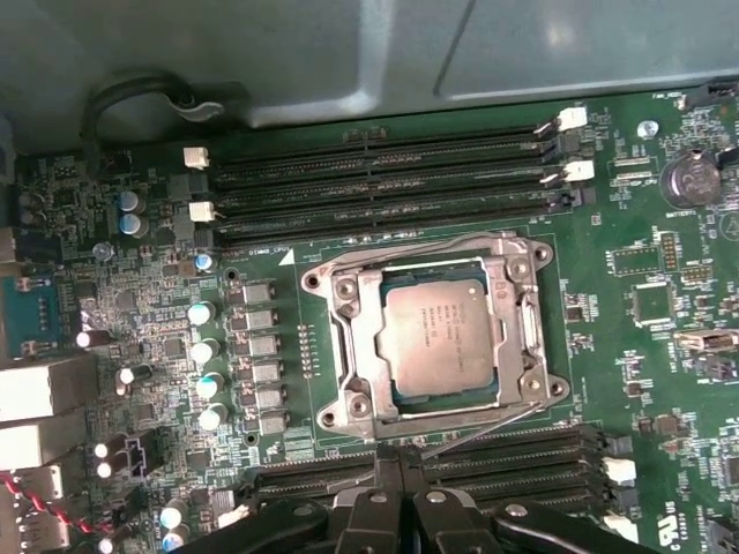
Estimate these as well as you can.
- Say the depth of the silvery cpu cover seen at 349,335. Give it in cm. Roughly is fine.
- Approx. 18 cm
- Estimate the distance that separates the silvery cpu cover seen at 349,335 and pixel 385,248. Give it in cm. Roughly is fine.
- Approx. 4 cm
- Estimate how far from the lens pixel 673,292 is. Give it in cm. Roughly is fine.
- Approx. 19 cm
- Tell me the distance between the camera and pixel 625,350. Give it in cm. Roughly is fine.
- Approx. 19 cm
- Compute the norm of the vector from pixel 353,403 to pixel 625,350. Give it in cm. Roughly is fine.
- Approx. 11 cm
- depth of pixel 490,135
Give it in cm. Roughly is fine.
- Approx. 18 cm
- Of pixel 420,524 and pixel 583,57, which has the smaller depth?
- Pixel 420,524
- What distance separates pixel 353,403 from the camera, in cm? Roughly is fine.
- Approx. 18 cm
